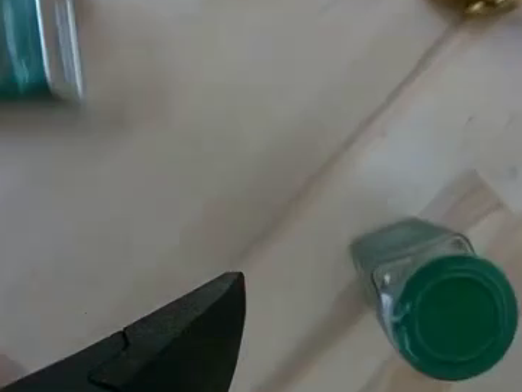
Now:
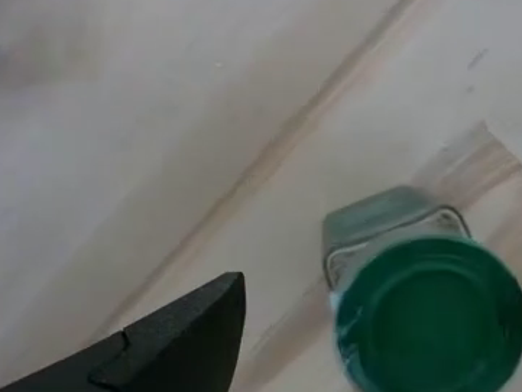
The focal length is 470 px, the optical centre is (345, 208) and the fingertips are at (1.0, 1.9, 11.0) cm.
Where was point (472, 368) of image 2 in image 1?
[483, 343]
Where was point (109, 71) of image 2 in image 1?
[178, 120]
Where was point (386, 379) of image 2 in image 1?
[425, 352]
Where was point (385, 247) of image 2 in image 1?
[425, 262]
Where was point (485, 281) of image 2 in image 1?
[494, 285]
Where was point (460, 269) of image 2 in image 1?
[476, 277]
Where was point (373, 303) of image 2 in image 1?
[418, 300]
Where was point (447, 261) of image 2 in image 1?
[467, 271]
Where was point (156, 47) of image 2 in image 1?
[218, 101]
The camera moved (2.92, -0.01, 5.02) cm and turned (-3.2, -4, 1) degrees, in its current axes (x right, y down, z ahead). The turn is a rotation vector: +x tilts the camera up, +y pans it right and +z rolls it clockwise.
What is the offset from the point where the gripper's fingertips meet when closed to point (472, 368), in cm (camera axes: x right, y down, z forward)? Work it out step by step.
In image 1: (483, 343)
Lens distortion: small
Corrected for the turn = (483, 343) rotated by (3.2, 4, -1) degrees = (519, 315)
Shift in y = 315 − 368 = -53 px
Pixels from centre = 315 − 208 = 107 px
Depth = (focal length × move down − pixels from centre × move ahead) ÷ shift = (470 × (-0.01) − 107 × 5.02) ÷ (-53) = (-4.7 − 537.14) ÷ (-53) = -541.84 ÷ (-53) = 10.2 cm
Right of the camera = (x − centre x) × depth ÷ focal length = (472 − 345) × 10.2 ÷ 470 = 2.8 cm
Down from the camera = (y − centre y) × depth ÷ focal length = (368 − 208) × 10.2 ÷ 470 = 3.5 cm
Offset = (right, down, depth) − fingertips = (2.8, 3.5, 10.2) − (1.0, 1.9, 11.0) = (1.8, 1.6, -0.8) cm
Between the fingers? maybe
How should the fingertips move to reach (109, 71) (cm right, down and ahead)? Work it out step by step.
In image 1: (178, 120)
Lens distortion: small
Corrected for the turn = (178, 120) rotated by (3.2, 4, -1) degrees = (211, 97)
Shift in x = 211 − 109 = 102 px
Pixels from centre = 211 − 345 = -134 px
Depth = (focal length × move right − pixels from centre × move ahead) ÷ shift = (470 × 2.92 − (-134) × 5.02) ÷ 102 = (1372.4 − (-672.68)) ÷ 102 = 2045.08 ÷ 102 = 20.0 cm
Right of the camera ≈ -10.2 cm
Down from the camera ≈ -5.9 cm
Offset = (right, down, depth) − fingertips = (-10.2, -5.9, 20.0) − (1.0, 1.9, 11.0) = (-11.2, -7.8, 9.0) cm
Between the fingers? no
